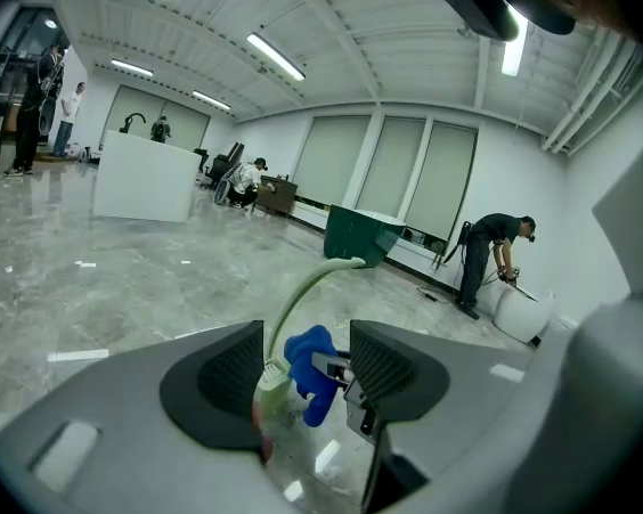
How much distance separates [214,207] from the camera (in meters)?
2.08

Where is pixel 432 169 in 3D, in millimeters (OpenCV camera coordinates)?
(1798, -1364, 2305)

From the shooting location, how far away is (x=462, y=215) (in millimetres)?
2104

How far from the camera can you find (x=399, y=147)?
8.372 feet

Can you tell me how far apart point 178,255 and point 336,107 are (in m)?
4.13

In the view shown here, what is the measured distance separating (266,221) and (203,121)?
5.47 meters

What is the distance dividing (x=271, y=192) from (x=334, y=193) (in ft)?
4.20

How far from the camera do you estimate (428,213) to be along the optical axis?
241.5 cm

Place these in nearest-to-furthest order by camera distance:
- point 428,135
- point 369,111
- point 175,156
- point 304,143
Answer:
point 175,156, point 428,135, point 369,111, point 304,143

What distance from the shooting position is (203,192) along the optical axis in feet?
10.57

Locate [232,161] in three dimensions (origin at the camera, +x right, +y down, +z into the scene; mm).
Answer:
(-2818, -3014, 4550)

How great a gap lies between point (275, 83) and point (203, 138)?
3782mm

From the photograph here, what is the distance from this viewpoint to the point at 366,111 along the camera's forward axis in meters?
2.68

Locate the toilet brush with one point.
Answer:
(302,293)

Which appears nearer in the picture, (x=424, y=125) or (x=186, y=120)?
(x=424, y=125)

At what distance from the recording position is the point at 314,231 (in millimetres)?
3057

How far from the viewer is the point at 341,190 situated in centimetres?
320.5
